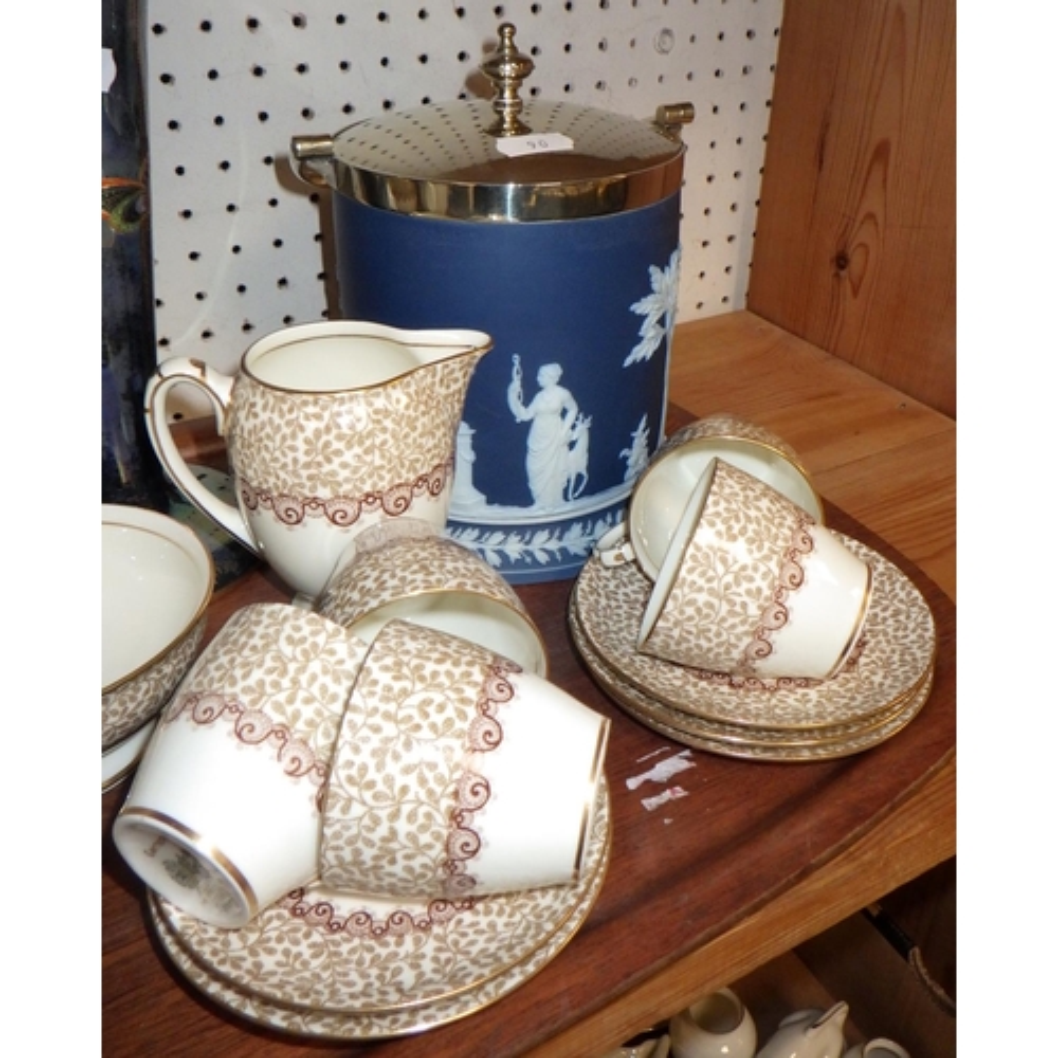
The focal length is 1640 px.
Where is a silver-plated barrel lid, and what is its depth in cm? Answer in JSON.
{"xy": [504, 155], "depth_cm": 57.9}
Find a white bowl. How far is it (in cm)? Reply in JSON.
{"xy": [147, 614], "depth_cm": 57.7}
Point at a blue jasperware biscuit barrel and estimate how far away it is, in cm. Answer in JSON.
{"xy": [525, 284], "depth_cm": 57.4}
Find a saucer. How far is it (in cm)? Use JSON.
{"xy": [390, 968], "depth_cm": 46.9}
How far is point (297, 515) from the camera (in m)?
0.545
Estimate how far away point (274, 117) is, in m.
0.697
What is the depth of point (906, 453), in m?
0.760
